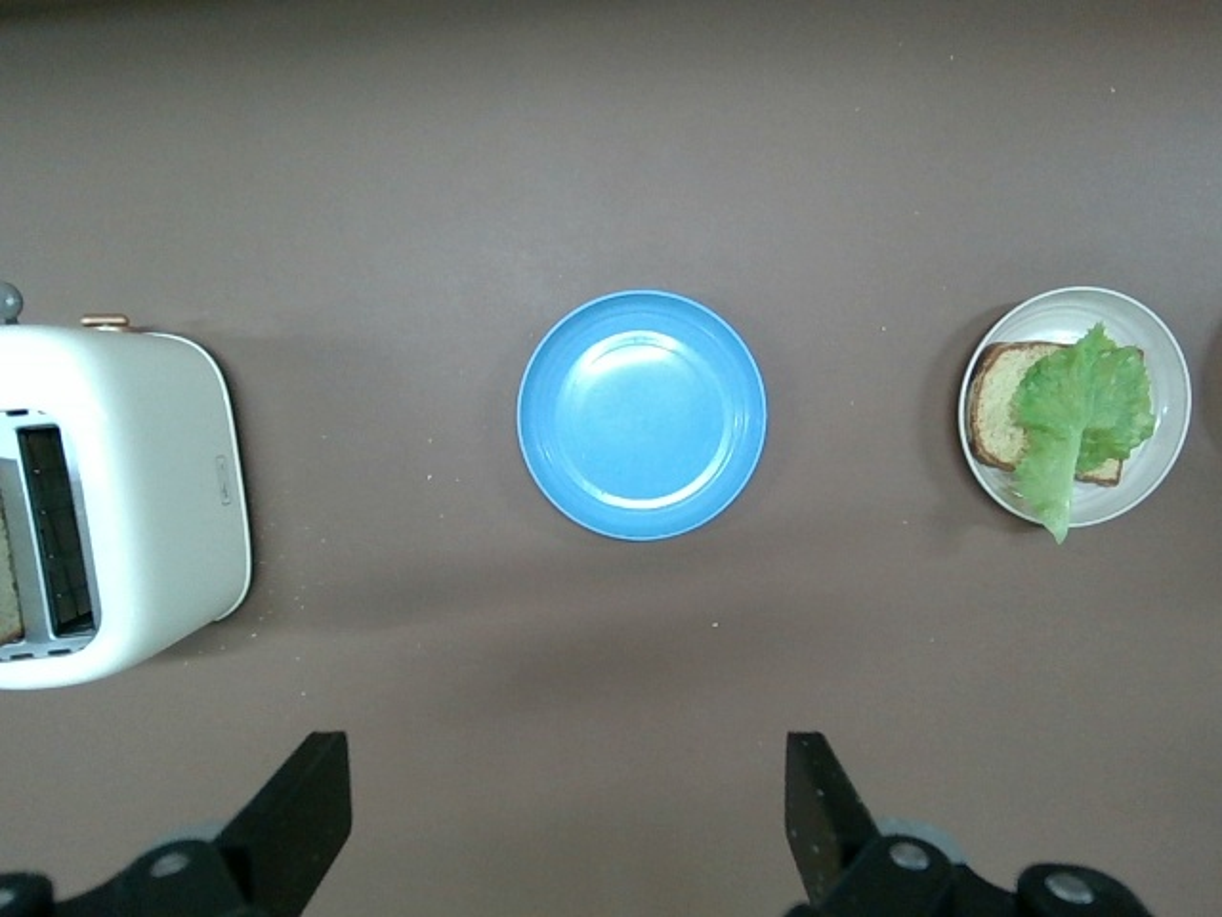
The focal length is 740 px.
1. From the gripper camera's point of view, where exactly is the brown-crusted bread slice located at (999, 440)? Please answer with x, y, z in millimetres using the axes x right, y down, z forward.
(315, -21, 607)
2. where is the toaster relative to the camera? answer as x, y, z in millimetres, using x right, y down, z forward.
(-299, 37, 447)
